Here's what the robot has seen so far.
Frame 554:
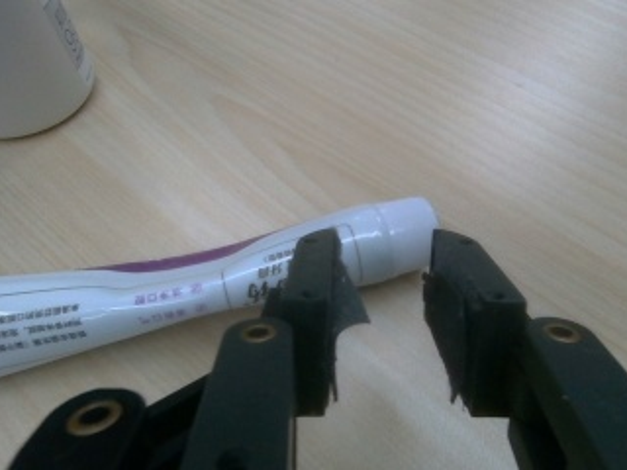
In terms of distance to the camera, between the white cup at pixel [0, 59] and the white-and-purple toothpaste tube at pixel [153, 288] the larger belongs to the white cup.
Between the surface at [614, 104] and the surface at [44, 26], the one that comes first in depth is the surface at [44, 26].
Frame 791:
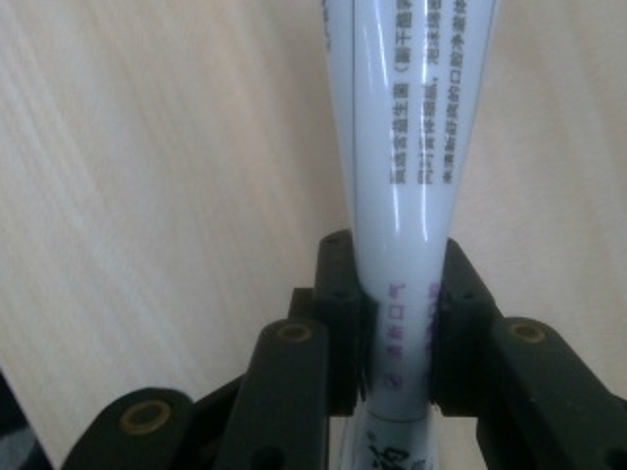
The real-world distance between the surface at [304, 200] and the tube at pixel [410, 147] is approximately 8 cm.
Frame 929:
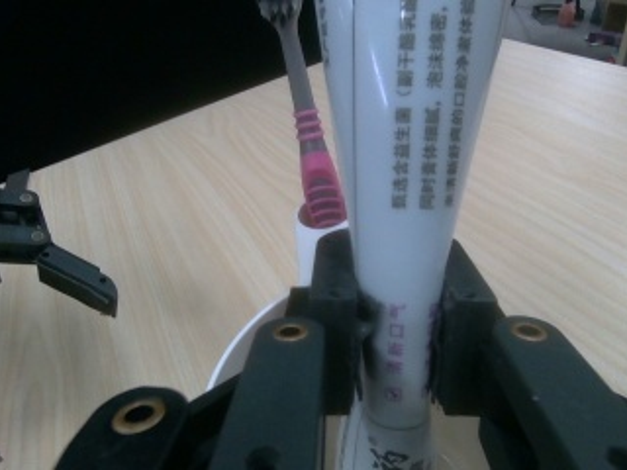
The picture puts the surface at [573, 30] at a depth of 216 cm.
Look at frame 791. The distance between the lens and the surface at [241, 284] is 14 cm.
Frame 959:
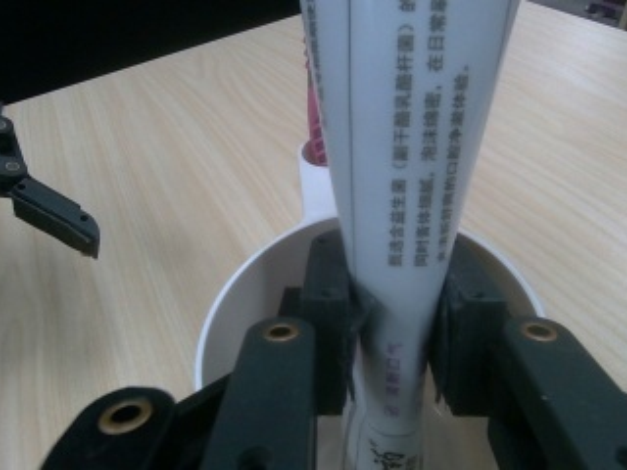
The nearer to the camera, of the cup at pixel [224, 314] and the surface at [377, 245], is the surface at [377, 245].
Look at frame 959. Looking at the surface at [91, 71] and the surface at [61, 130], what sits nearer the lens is the surface at [61, 130].
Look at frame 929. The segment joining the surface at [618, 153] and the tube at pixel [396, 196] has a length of 31 cm.
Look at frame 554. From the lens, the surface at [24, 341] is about 13 cm away.
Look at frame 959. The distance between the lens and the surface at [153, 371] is 21 cm.
